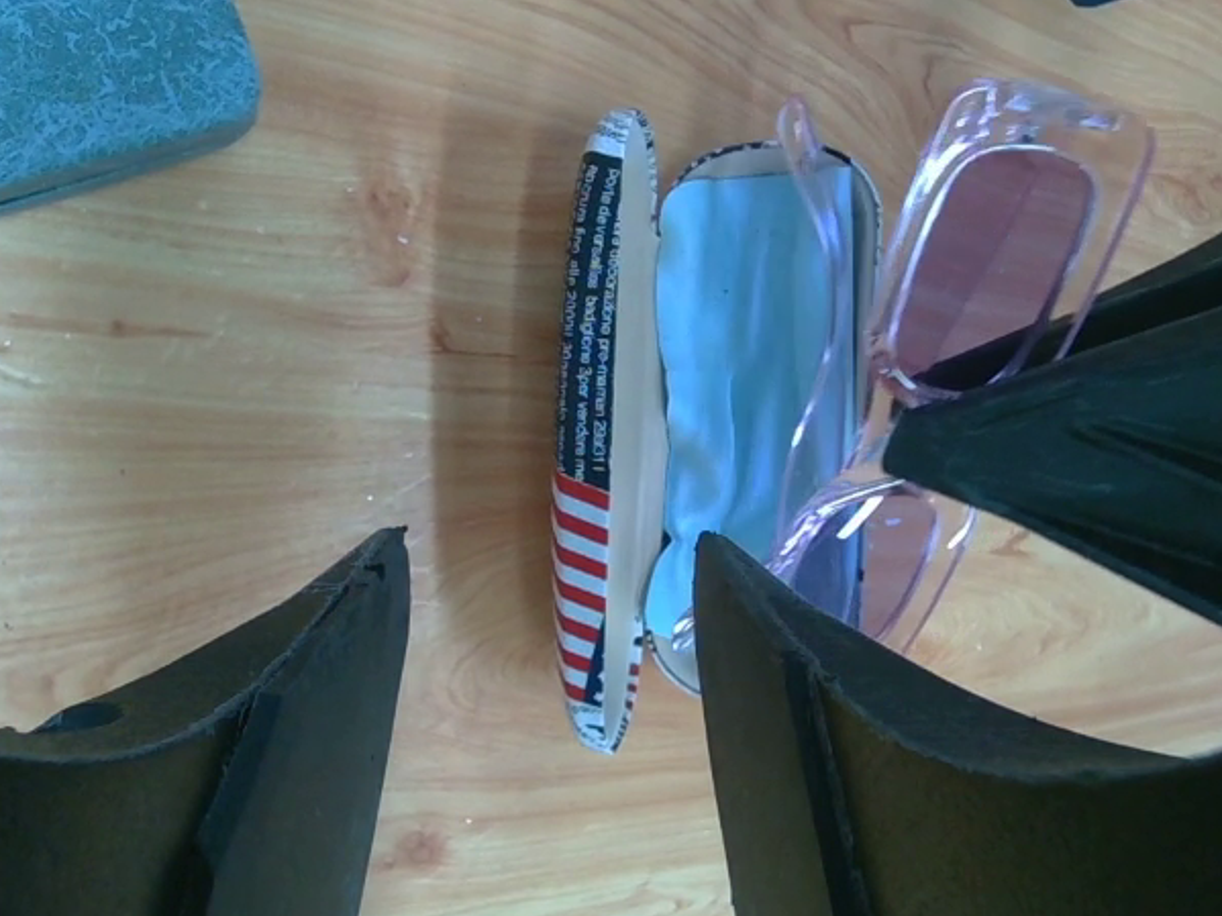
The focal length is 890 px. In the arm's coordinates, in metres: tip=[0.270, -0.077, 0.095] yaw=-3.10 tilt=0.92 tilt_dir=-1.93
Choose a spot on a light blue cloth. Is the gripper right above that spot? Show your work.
Light blue cloth: at (741, 282)
Where the gripper would land: (387, 489)
Gap right in the image ≈ 0.094 m
Gap up in the image ≈ 0.057 m
Image right, in the arm's axes = (cos(yaw), sin(yaw)) = (cos(-3.10), sin(-3.10)) = (-0.999, -0.042)
Image up, in the arm's axes = (-sin(yaw), cos(yaw)) = (0.042, -0.999)
Move = gap right × image right + gap up × image up = 0.094 × (-0.999, -0.042) + 0.057 × (0.042, -0.999) = (-0.092, -0.061) m
Target = tip + move = (0.270, -0.077) + (-0.092, -0.061) = (0.178, -0.138) m
Length of the move = √((-0.092)² + (-0.061)²) = 0.110 m
Lined up (within 0.02 m)? 0.110 ≥ 0.02, so no
